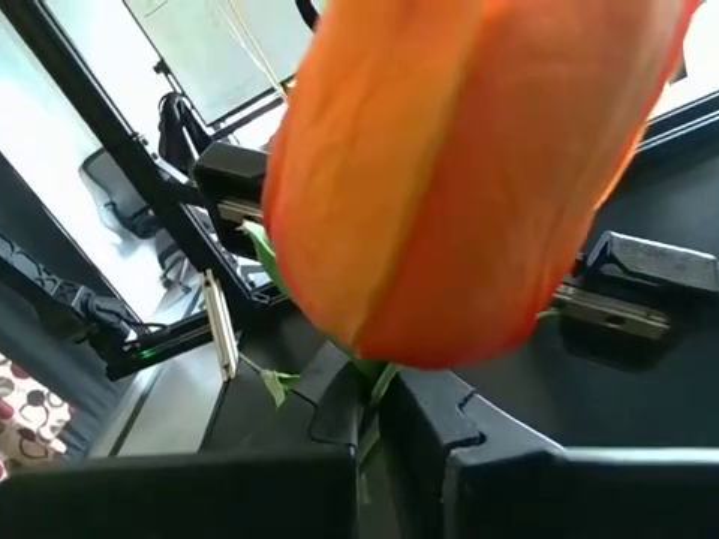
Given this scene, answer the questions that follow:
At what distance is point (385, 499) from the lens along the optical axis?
0.38m

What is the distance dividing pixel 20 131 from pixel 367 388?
11.075 ft

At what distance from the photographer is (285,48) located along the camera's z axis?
3025 mm

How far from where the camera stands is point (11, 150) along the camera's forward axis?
2603mm

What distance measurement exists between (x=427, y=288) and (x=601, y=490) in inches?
1.66

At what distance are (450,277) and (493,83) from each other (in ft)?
0.09

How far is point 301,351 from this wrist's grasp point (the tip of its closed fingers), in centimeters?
49.8

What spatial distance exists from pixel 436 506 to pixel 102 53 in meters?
3.46

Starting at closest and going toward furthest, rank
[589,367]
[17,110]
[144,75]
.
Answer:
[589,367] → [17,110] → [144,75]

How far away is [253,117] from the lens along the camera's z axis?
3.23 meters

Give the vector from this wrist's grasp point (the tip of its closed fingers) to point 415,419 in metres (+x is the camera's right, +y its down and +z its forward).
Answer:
(0.004, 0.004, -0.037)

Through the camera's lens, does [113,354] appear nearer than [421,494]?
No

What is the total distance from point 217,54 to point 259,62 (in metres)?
0.27

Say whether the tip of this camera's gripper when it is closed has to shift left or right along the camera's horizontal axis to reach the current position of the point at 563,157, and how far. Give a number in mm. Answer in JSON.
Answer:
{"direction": "right", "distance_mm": 24}

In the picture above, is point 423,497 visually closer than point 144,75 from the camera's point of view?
Yes

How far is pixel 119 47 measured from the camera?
291.9 centimetres

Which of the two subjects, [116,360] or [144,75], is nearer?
[116,360]

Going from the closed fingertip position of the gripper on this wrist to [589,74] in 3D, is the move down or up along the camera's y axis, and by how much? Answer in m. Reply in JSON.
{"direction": "up", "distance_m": 0.045}

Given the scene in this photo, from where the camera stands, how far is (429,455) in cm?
6.7

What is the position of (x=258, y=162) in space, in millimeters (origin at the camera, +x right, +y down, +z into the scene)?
(-42, -44, 200)

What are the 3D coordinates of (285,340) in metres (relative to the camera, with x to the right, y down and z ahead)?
(-0.097, 0.093, 0.632)

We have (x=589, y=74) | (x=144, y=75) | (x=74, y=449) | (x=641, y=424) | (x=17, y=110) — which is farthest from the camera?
(x=144, y=75)

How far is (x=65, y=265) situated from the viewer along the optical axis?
263.8cm

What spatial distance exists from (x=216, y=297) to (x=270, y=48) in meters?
2.78

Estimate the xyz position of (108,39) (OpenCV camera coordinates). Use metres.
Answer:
(-1.538, -1.407, 2.879)

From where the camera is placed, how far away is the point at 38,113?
9.401 feet

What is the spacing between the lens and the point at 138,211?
10.954ft
